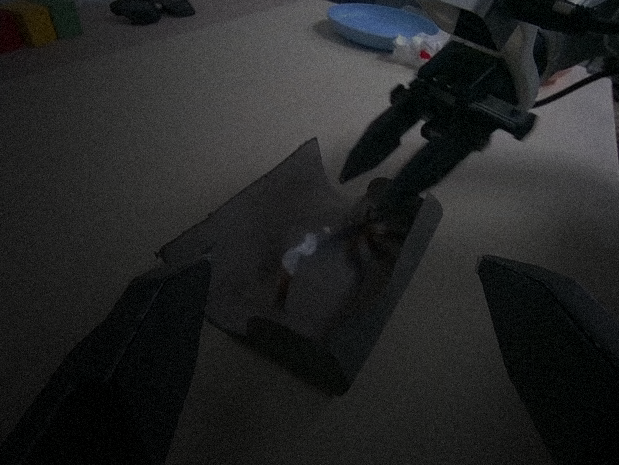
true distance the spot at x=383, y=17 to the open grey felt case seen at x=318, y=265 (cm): 62.6
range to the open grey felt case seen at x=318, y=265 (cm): 24.1
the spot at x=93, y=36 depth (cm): 51.0
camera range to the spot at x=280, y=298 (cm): 21.7
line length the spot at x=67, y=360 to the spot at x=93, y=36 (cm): 59.3
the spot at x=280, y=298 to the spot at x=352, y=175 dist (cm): 8.9
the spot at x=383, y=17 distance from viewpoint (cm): 69.1
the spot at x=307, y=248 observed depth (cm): 25.1
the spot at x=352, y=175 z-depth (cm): 24.2
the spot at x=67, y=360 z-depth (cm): 6.0
